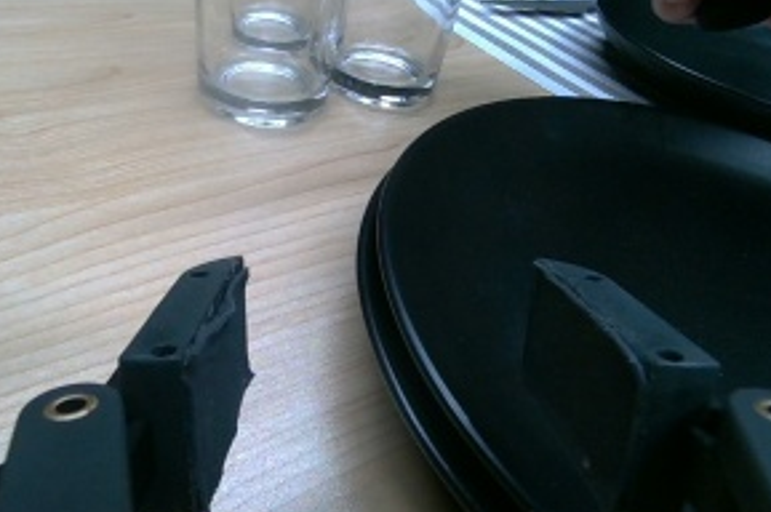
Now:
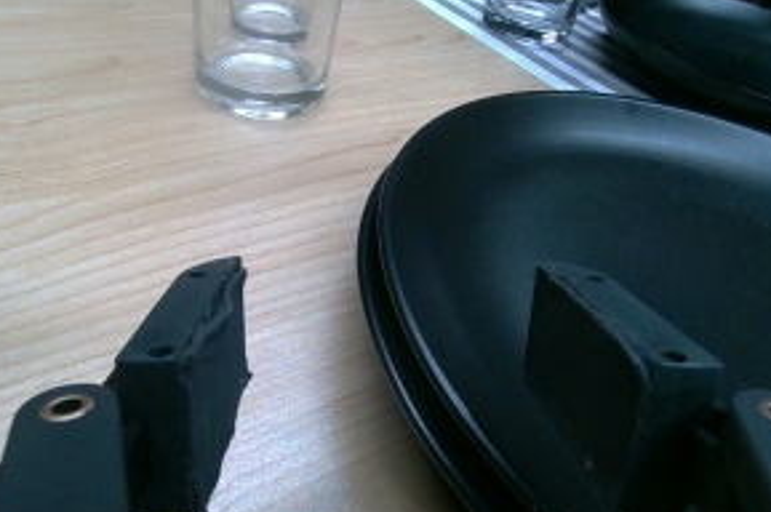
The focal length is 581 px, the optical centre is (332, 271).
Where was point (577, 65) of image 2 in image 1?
[575, 70]
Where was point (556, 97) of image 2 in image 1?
[554, 102]
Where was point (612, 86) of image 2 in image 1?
[610, 91]
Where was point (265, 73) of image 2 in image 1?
[267, 81]
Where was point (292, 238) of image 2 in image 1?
[292, 245]
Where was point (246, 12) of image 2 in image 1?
[247, 20]
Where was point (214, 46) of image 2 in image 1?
[216, 55]
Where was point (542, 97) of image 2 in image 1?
[541, 102]
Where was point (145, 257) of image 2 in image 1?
[147, 265]
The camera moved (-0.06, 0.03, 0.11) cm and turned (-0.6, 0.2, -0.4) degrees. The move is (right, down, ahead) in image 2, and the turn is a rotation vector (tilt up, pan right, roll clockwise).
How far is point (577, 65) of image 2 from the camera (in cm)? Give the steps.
In image 1: (575, 70)
Lens distortion: small
With the camera's turn undone = (575, 70) rotated by (0.6, -0.2, 0.4) degrees = (575, 65)
Shift in x = 575 - 577 = -2 px, too small to triangulate
Depth by eye ≈ 35.0 cm
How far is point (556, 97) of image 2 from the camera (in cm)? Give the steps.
In image 1: (554, 102)
Lens distortion: small
With the camera's turn undone = (554, 102) rotated by (0.6, -0.2, 0.4) degrees = (554, 97)
Shift in x = 554 - 556 = -2 px, too small to triangulate
Depth by eye ≈ 21.4 cm
